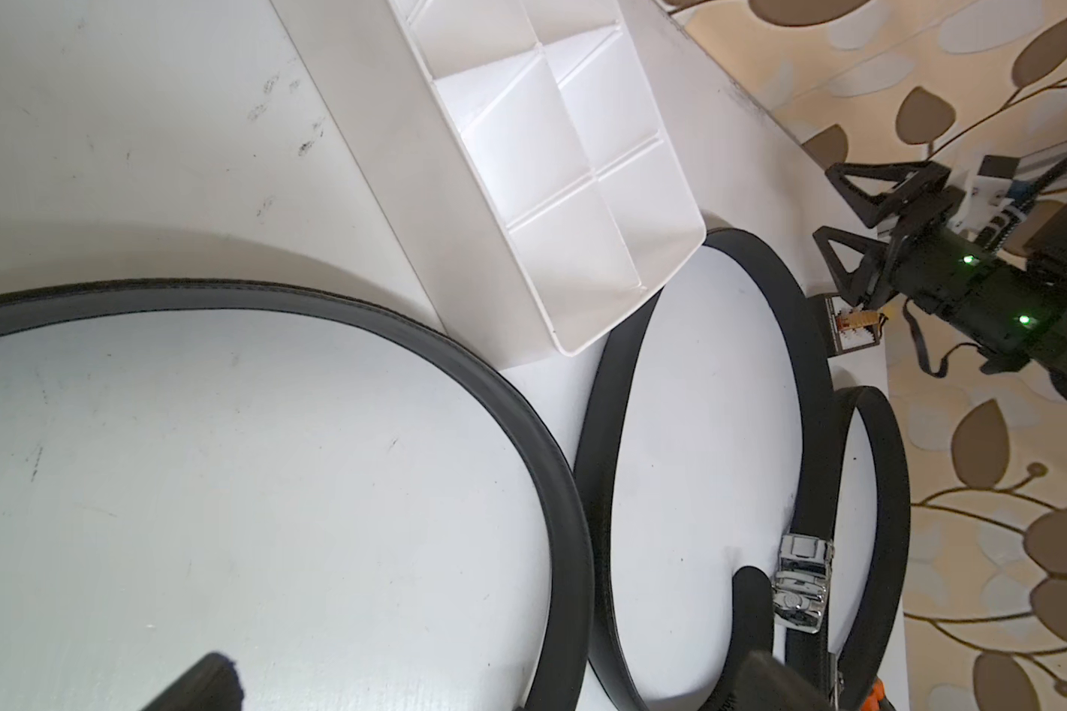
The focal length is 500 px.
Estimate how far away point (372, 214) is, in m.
0.271
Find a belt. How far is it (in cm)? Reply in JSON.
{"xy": [825, 408], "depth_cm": 51.6}
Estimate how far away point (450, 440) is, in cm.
28.2
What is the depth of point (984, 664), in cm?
61.7
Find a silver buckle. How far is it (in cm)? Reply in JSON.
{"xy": [805, 555], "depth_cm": 45.7}
